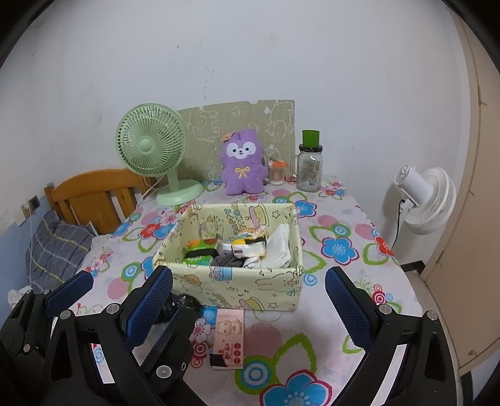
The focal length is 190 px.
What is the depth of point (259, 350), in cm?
21.0
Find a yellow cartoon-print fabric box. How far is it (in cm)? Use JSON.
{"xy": [221, 286], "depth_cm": 23.2}
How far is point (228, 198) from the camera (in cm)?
58.6
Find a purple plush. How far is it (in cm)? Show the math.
Location: (243, 174)
Opposite edges: (222, 163), (261, 160)
Size in the image = √((261 − 222)² + (163 − 160)²) = 39 px
Physical size ≈ 12.5 cm
Depth = focal length × physical size / size in the image = 190 × 12.5 / 39 = 60.9 cm
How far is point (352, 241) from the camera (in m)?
0.37
